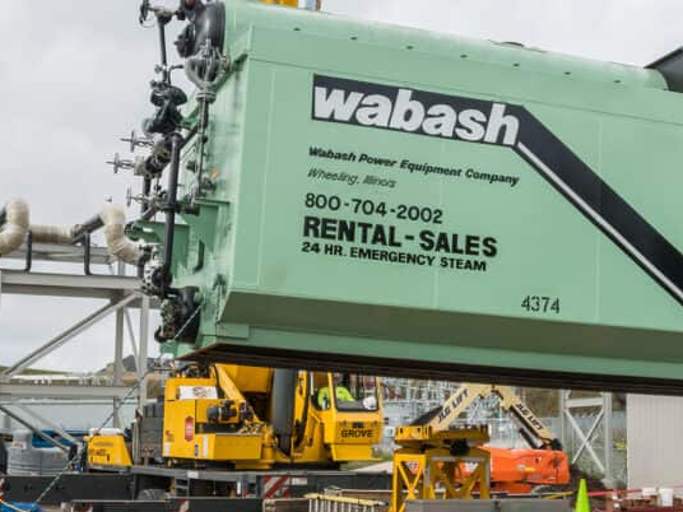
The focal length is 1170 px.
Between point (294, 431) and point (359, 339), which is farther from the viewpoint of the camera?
point (294, 431)

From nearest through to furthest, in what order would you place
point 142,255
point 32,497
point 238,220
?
point 238,220 → point 142,255 → point 32,497

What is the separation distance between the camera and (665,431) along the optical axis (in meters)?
30.0

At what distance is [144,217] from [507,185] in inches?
113

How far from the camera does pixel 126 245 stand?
25291 millimetres

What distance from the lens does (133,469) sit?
66.5ft

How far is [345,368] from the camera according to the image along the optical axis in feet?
32.1

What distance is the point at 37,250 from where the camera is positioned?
31.0m

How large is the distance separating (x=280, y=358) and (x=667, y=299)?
3.13 metres

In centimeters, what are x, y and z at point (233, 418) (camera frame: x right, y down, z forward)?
(-153, 236, 1731)

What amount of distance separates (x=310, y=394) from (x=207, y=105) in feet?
28.7

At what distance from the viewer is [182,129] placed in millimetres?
9842

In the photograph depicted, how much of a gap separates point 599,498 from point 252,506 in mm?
13325

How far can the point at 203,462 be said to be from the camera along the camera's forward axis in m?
17.6

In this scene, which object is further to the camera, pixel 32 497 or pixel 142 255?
pixel 32 497

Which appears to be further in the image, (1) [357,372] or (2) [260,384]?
(2) [260,384]

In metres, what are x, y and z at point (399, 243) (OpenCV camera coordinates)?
(0.45, -0.09, 8.89)

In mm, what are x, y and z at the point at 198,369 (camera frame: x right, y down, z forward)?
(-2140, 1740, 18201)

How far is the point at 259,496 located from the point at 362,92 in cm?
827

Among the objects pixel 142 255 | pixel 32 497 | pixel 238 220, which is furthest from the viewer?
pixel 32 497

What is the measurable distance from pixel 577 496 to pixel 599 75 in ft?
13.7

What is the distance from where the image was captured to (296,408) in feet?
57.7

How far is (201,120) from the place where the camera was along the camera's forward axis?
9293mm
